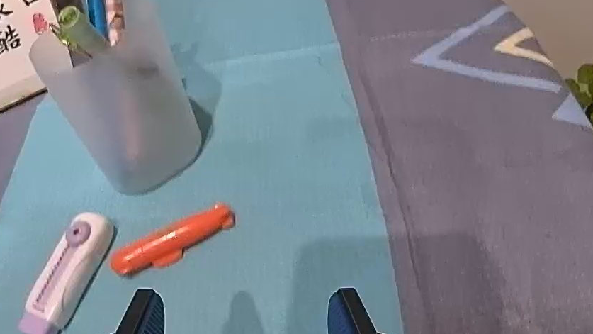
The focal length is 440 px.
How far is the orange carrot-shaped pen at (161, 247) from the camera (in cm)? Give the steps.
Physical span ≈ 6.8 cm
Edges: (115, 271), (233, 212)
Span in pixels = √((233 - 115)² + (271 - 212)²) = 132 px
Depth = focal length · physical span / span in pixels = 440 · 6.8 / 132 = 22.7 cm
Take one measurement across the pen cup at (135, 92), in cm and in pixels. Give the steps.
Physical span ≈ 6.4 cm
Edges: (70, 123), (179, 73)
Span in pixels = √((179 - 70)² + (123 - 73)²) = 120 px
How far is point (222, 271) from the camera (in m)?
0.212
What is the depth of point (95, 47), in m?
0.181
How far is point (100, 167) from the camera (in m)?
0.252
